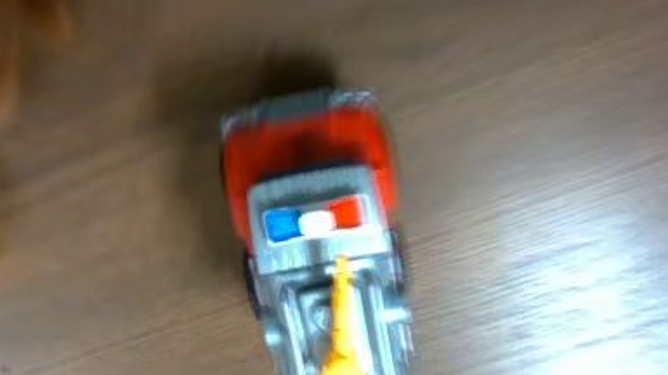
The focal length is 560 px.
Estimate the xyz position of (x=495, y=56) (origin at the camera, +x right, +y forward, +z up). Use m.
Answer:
(0.064, 0.233, 0.052)

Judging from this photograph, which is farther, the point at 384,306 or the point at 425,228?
the point at 425,228

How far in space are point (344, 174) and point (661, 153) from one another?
0.506 ft

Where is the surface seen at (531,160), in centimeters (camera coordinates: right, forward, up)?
(8.3, 24.4, 1.1)

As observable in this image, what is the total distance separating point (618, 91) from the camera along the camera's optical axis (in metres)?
0.24

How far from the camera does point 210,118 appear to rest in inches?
9.04

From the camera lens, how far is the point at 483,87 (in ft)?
0.77

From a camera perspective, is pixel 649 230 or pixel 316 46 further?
pixel 649 230

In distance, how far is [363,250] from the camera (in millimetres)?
173

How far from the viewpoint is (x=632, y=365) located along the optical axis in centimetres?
26.8

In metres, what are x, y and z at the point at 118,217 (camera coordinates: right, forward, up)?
(-0.092, 0.235, -0.013)

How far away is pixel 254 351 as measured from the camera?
0.828ft

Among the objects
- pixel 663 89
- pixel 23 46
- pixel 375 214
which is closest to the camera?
pixel 375 214

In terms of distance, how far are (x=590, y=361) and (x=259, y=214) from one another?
187 millimetres

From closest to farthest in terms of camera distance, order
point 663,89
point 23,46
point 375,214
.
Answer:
point 375,214 < point 23,46 < point 663,89

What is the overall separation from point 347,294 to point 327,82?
0.309 feet

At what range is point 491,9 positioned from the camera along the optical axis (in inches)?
9.04

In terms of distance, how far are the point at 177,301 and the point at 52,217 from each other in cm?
6.4

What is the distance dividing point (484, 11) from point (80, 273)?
0.20 m

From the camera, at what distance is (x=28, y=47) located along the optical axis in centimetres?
21.8

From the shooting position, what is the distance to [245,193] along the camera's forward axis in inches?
7.31

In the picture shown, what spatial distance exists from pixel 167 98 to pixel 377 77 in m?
0.09
